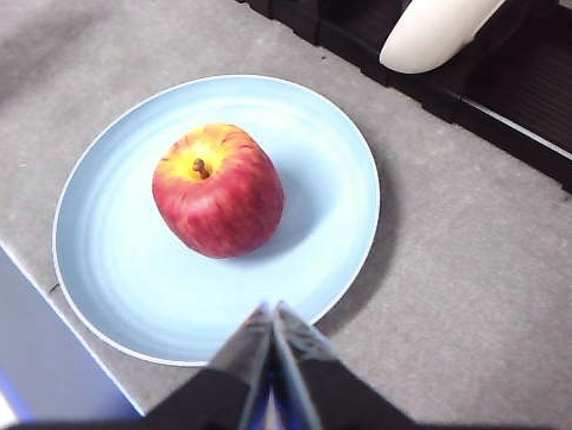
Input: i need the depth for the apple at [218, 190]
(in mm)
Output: 273 millimetres or so.
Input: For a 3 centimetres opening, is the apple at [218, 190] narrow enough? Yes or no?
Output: no
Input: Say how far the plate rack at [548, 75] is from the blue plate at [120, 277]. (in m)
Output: I get 0.305 metres.
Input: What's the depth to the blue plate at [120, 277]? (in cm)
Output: It's roughly 32.8 centimetres from the lens.
